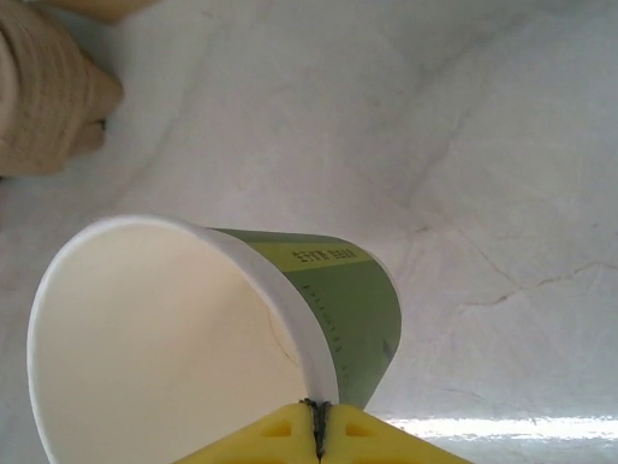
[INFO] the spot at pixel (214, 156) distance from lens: 32.7 cm.
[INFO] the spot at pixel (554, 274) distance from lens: 22.9 cm.
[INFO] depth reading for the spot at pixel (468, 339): 25.3 cm.
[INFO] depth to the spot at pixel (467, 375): 25.5 cm.
